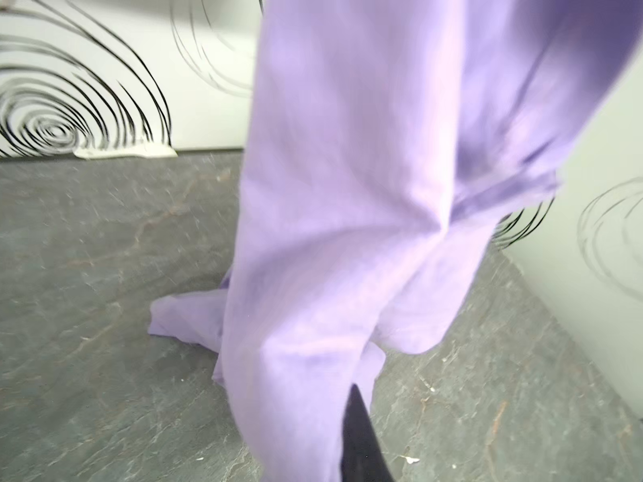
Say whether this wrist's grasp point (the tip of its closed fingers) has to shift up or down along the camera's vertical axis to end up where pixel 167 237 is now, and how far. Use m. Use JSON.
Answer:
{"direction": "up", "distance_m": 0.056}

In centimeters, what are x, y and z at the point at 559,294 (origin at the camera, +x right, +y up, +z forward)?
(48.9, -10.3, 52.9)

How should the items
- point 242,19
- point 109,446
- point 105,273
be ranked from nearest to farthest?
point 109,446
point 105,273
point 242,19

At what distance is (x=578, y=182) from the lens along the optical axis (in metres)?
0.479

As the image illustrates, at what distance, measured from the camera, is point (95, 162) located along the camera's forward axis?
0.421 m

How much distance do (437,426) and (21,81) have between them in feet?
2.189

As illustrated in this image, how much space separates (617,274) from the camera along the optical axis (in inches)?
17.71

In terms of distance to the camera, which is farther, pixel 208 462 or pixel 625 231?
pixel 625 231

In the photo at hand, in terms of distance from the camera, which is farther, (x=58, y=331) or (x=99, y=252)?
(x=99, y=252)

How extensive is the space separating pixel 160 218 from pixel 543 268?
2.365 ft

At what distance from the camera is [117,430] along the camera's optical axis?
0.841 ft

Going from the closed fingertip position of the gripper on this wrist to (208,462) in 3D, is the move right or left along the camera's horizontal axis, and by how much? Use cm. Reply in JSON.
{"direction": "left", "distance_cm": 11.1}

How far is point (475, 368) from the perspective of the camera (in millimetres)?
388

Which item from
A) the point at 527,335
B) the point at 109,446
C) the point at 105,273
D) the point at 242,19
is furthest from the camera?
the point at 527,335

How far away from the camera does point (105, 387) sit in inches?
10.73

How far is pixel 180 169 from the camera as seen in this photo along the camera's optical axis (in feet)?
1.490

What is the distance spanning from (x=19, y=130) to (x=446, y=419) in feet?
2.245

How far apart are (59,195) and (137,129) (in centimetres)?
15.0

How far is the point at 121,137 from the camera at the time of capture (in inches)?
18.01

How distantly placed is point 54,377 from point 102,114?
34.8cm

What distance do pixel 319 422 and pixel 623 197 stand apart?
24.97 inches

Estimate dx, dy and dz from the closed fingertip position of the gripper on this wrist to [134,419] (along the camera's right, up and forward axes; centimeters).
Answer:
(-18.2, -10.8, 16.9)

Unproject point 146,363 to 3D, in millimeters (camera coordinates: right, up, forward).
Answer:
(-183, -121, 292)

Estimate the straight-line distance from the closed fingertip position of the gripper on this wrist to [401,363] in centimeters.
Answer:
30.7

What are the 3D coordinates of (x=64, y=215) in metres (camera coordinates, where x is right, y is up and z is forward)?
(-0.327, 0.031, 0.360)

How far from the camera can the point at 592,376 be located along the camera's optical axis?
43.7 centimetres

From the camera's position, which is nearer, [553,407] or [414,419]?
[414,419]
